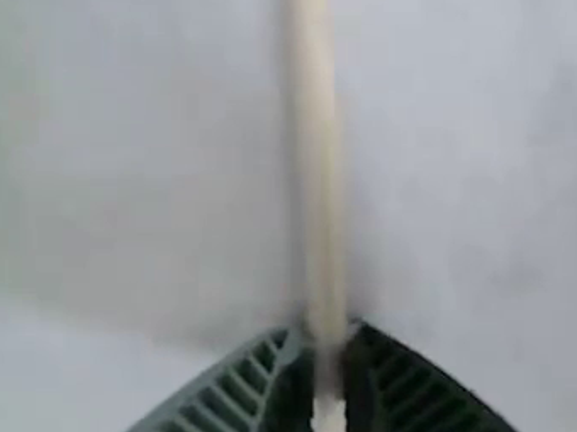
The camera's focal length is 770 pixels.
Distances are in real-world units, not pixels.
range pixel [4, 55] to pixel [197, 43]: 2.5 centimetres
range pixel [574, 119] to pixel [277, 415]: 5.9 centimetres
range pixel [223, 415] to pixel [352, 382]: 2.5 centimetres
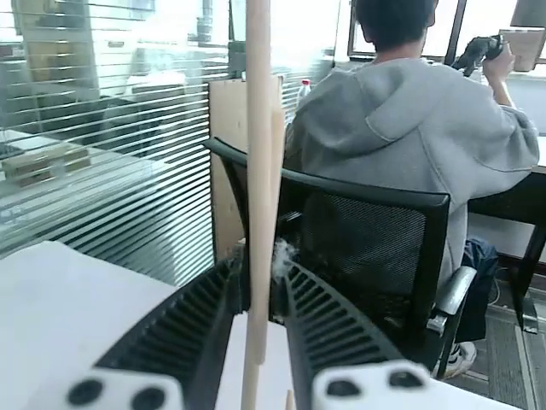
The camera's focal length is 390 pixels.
range pixel [124, 161] to pixel [151, 13]: 40.9 centimetres
range pixel [112, 172] to pixel [507, 183]: 93.3 centimetres
range pixel [89, 101] to pixel [338, 130]: 60.5 centimetres
